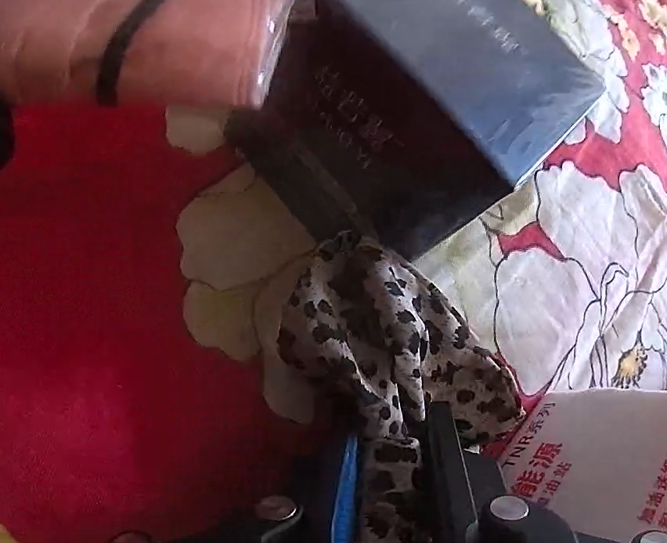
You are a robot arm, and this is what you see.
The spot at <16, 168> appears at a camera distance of 11.6 centimeters.
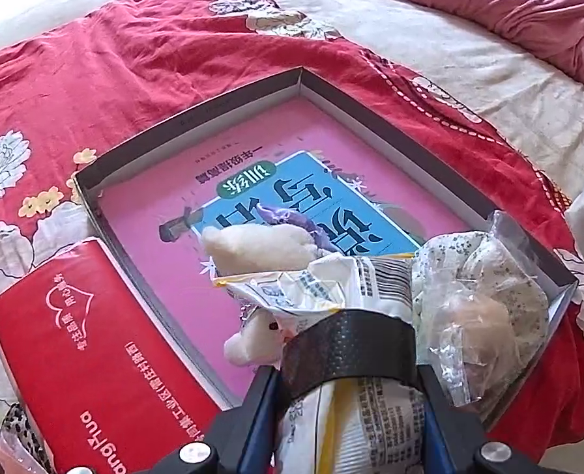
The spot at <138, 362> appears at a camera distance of 14.3 centimeters.
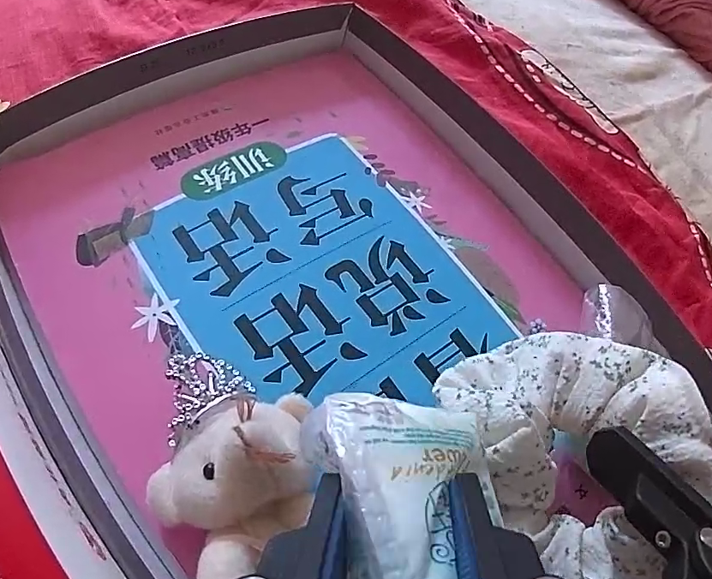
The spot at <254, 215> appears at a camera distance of 22.3 centimeters.
